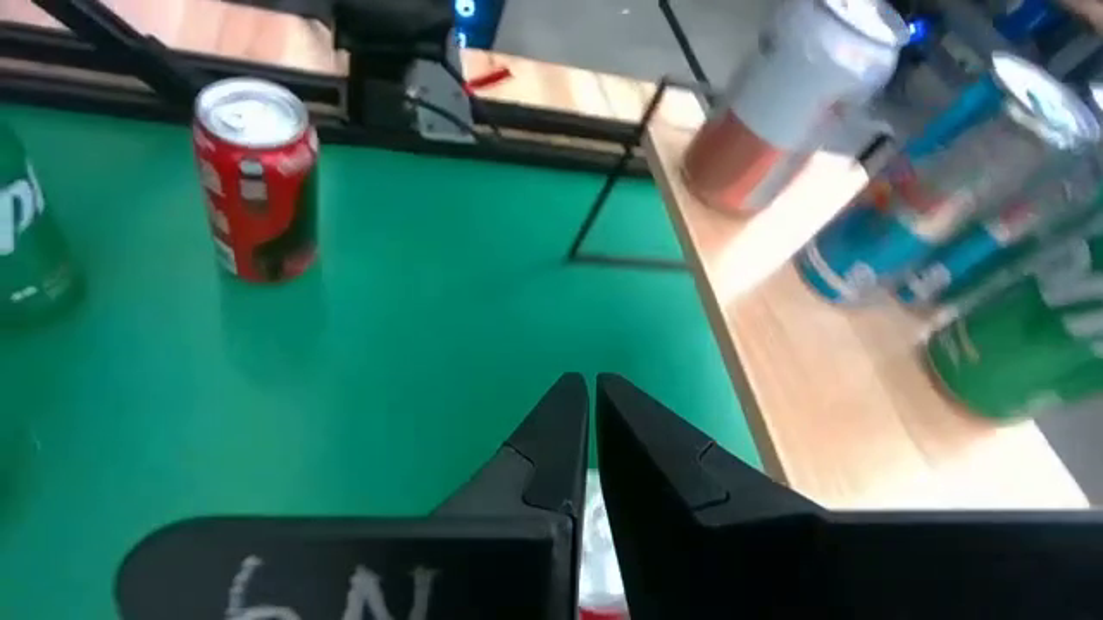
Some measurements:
Q: The arm nudges the white can @ (821, 62) directly toward the red cola can @ (254, 135). In which image direction does the white can @ (821, 62) move, left or right?
A: left
Q: To turn away from the red cola can @ (254, 135), should the wrist camera pan right or left?
A: right
Q: Which way does the white can @ (821, 62) slide in the picture if it's pulled away from the green can @ (1017, 353), right or left?
A: left
Q: In a left-to-right scan of the image, is the green can @ (1017, 353) met before or after the midpoint?
A: after
